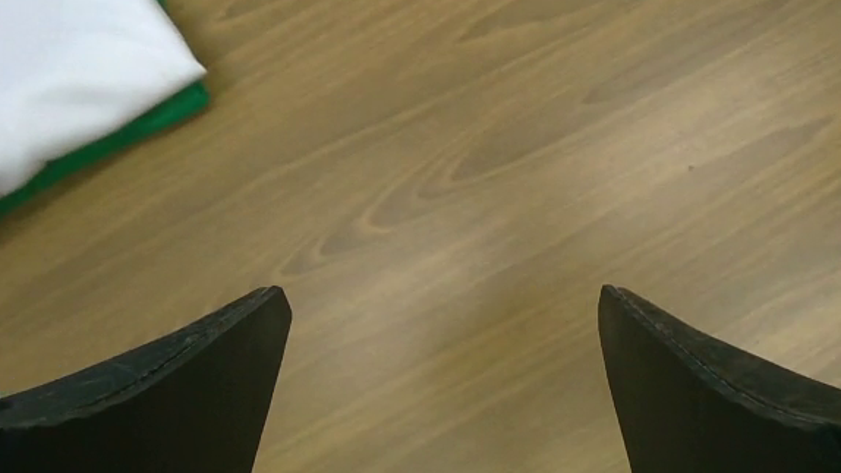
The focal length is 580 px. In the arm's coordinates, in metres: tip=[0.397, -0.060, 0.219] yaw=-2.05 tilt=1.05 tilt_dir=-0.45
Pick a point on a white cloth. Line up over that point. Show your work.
White cloth: at (87, 50)
Where the gripper would land: (476, 314)
Offset right in the image ≈ -0.214 m
Offset up in the image ≈ 0.147 m
Image right, in the arm's axes = (cos(yaw), sin(yaw)) = (cos(-2.05), sin(-2.05)) = (-0.461, -0.887)
Image up, in the arm's axes = (-sin(yaw), cos(yaw)) = (0.887, -0.461)
Move = offset right × image right + offset up × image up = -0.214 × (-0.461, -0.887) + 0.147 × (0.887, -0.461) = (0.229, 0.122) m
Goal = tip + move = (0.397, -0.060) + (0.229, 0.122) = (0.626, 0.062) m
Distance to move = √(0.229² + 0.122²) = 0.259 m
Lined up already (within 0.02 m)? 0.259 ≥ 0.02, so no
